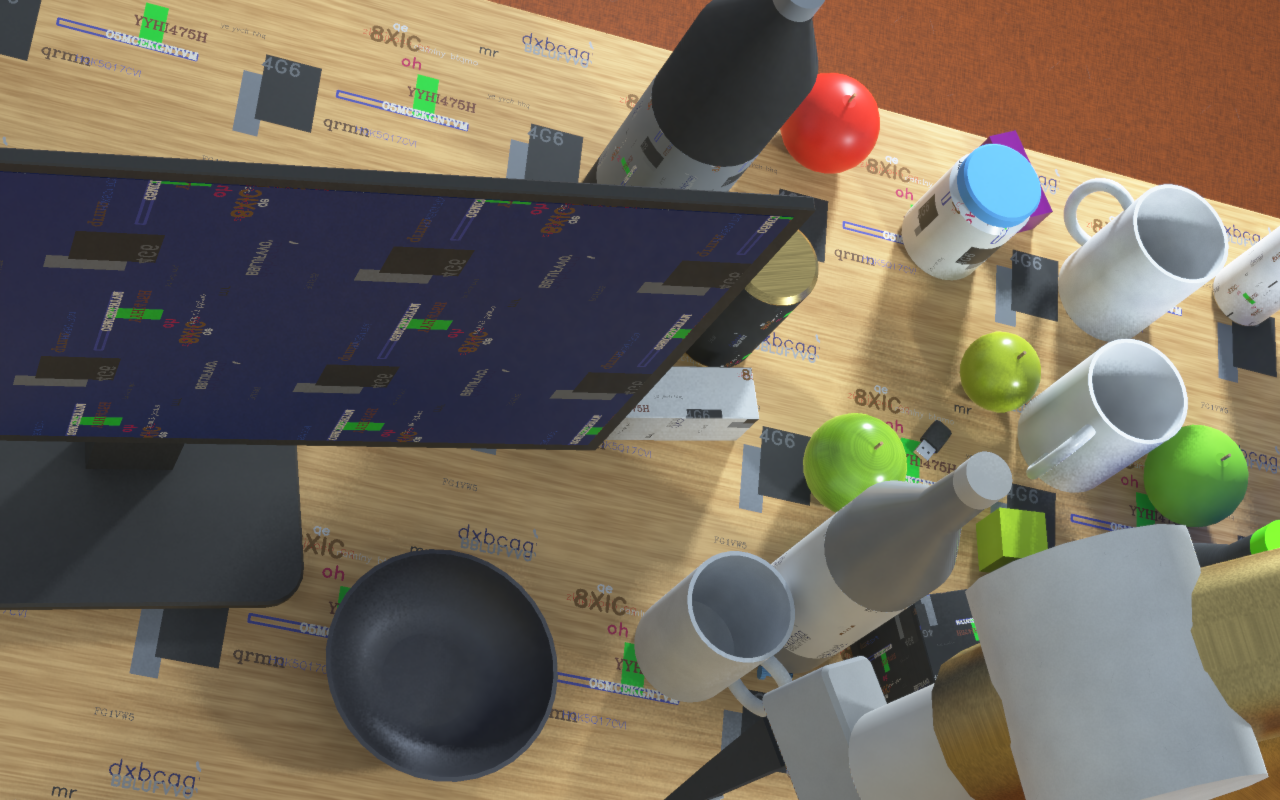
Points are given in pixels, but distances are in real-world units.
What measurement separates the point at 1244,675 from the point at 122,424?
71.0 cm

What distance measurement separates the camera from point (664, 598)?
59.09 inches

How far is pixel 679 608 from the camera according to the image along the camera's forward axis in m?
1.455

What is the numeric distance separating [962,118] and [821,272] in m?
1.338

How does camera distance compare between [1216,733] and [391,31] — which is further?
[391,31]

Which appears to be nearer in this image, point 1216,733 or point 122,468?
point 1216,733

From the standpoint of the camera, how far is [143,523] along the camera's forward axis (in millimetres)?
1435

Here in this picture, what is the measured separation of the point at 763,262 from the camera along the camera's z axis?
122.5cm

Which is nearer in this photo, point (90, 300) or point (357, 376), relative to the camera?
point (90, 300)

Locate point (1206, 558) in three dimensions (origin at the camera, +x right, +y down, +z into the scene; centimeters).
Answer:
(37.9, 10.6, 151.1)

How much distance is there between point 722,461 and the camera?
5.272 feet

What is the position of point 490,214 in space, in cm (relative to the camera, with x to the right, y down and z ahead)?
(-7.5, -9.3, 113.1)

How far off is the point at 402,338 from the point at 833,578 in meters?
0.337

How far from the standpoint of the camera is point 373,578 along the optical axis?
1.445 meters

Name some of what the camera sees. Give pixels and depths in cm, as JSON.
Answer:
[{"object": "bowl", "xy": [441, 665], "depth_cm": 147.4}, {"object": "mug", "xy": [1078, 427], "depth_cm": 162.9}]

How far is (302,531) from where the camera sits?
1.480 meters

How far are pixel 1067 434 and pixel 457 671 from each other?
48.6 cm

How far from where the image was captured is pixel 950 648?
149.6 centimetres
